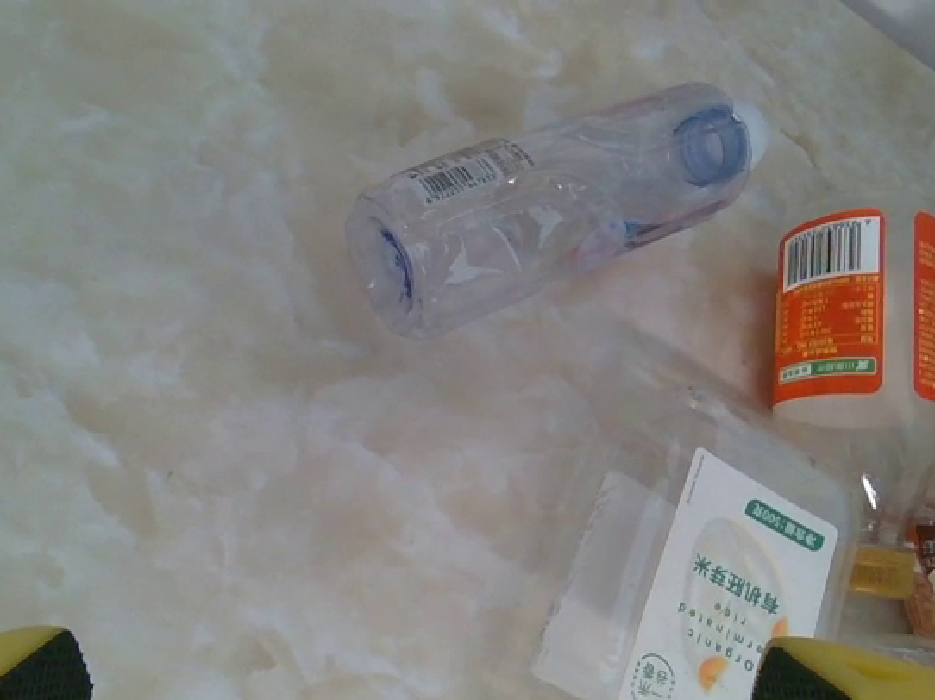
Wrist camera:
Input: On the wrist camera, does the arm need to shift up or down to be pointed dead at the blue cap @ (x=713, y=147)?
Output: up
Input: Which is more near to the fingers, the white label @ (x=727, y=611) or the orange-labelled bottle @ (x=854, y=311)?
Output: the white label
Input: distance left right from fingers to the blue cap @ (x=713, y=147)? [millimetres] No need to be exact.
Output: 118 mm to the right
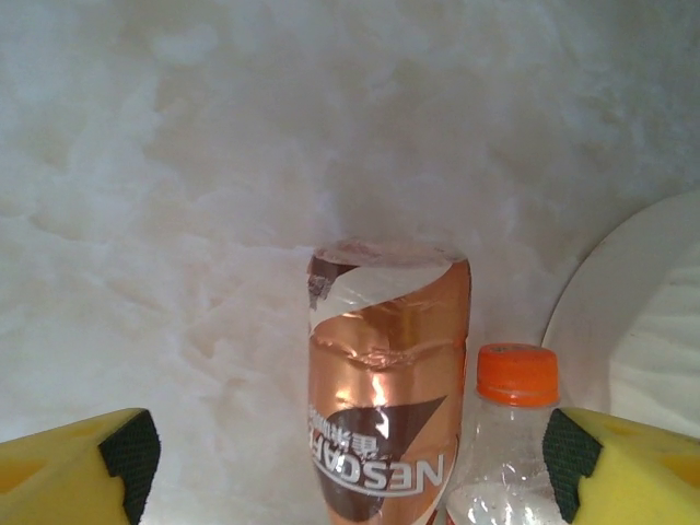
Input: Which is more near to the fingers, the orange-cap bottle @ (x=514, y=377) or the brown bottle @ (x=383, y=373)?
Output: the brown bottle
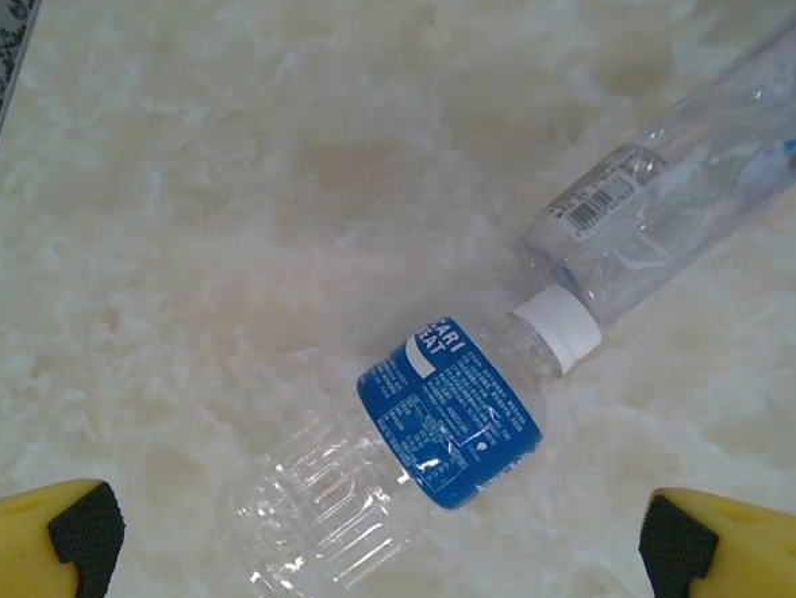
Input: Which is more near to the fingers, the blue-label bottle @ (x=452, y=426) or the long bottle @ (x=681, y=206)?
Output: the blue-label bottle
